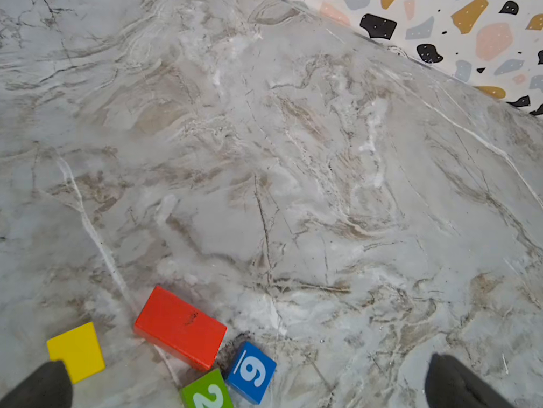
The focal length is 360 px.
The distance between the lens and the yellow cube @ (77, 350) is 24 cm.
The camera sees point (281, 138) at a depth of 40 cm.
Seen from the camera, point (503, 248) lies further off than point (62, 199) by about 18 cm.
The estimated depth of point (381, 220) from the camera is 41 cm.
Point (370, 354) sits 34 cm from the camera.
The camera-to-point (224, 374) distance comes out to 29 cm.
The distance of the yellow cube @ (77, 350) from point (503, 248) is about 47 cm.
